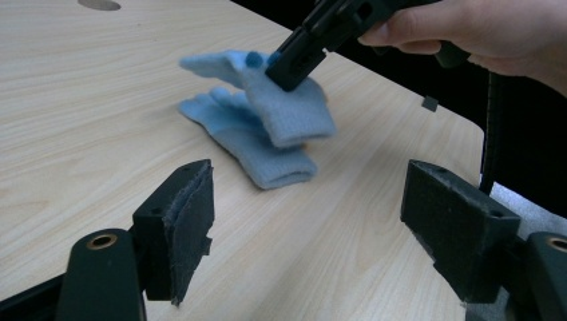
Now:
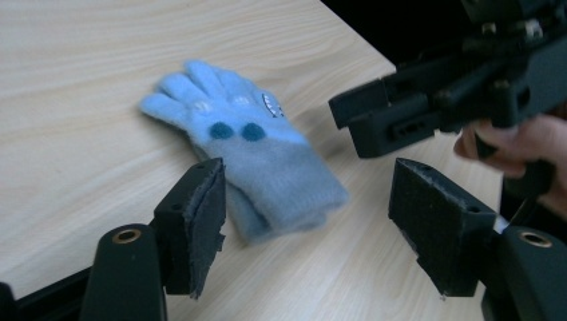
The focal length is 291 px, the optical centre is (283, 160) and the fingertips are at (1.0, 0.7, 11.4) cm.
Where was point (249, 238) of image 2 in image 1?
[261, 183]
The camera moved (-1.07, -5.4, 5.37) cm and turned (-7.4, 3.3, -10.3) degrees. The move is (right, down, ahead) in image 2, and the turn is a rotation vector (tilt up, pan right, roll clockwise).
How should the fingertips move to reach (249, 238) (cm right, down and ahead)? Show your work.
Match in image 1: (261, 183)
Lens distortion: small
Without the rotation = (261, 183) rotated by (7.4, -3.3, 10.3) degrees = (244, 140)
Shift in y = 140 - 238 = -98 px
Pixels from centre = 140 - 160 = -20 px
Depth = (focal length * move down - pixels from centre * move ahead) / shift = (291 * (-5.4) - (-20) * 5.37) / (-98) = (-1571.4 - (-107.4)) / (-98) = -1464 / (-98) = 14.9 cm
Right of the camera = (x - centre x) * depth / focal length = (249 - 283) * 14.9 / 291 = -1.7 cm
Down from the camera = (y - centre y) * depth / focal length = (238 - 160) * 14.9 / 291 = 4.0 cm
Offset = (right, down, depth) - fingertips = (-1.7, 4.0, 14.9) - (1.0, 0.7, 11.4) = (-2.7, 3.3, 3.5) cm
If I closed now, would that point be between the fingertips? no
